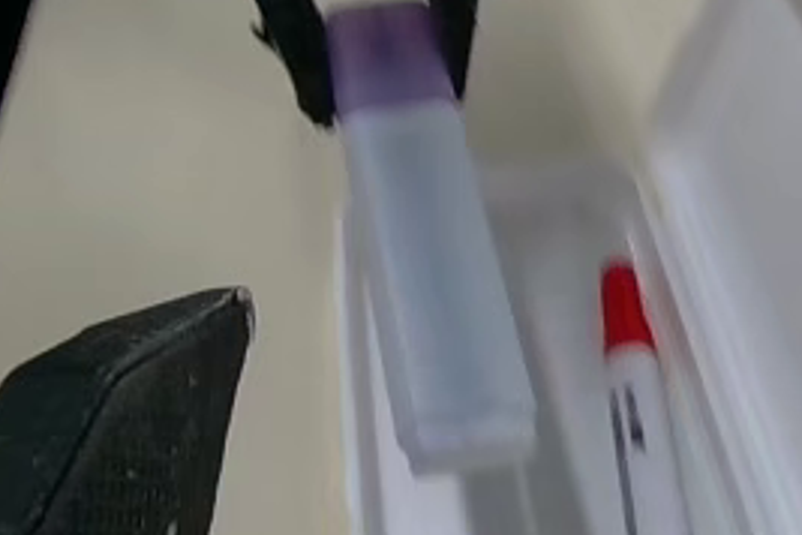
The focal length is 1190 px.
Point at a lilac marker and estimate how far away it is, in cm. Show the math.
Position in the image: (437, 293)
Opposite edges: (359, 250), (485, 222)
Span in the image = √((485 − 359)² + (250 − 222)²) = 129 px
Real span ≈ 2.5 cm
Depth = focal length × real span ÷ span in the image = 1190 × 2.5 ÷ 129 = 23.1 cm
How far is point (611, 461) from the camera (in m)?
0.284
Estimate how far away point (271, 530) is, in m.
0.270
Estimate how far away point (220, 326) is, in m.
0.096
